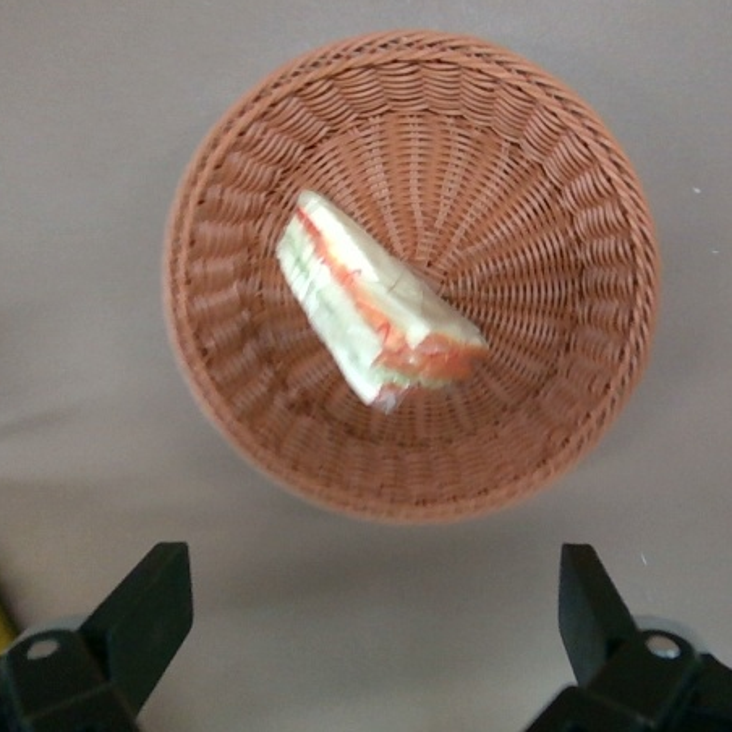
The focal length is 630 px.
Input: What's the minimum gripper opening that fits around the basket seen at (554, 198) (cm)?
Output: 28.6 centimeters.
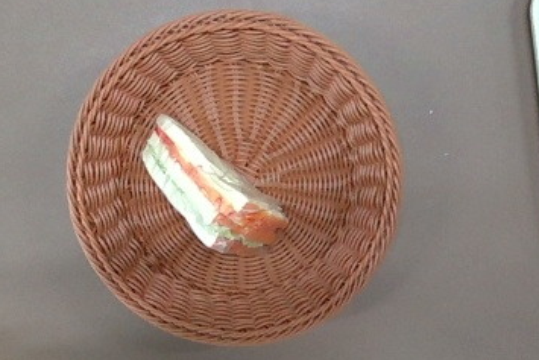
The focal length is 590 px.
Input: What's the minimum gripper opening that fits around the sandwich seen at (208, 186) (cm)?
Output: 5.7 centimeters.
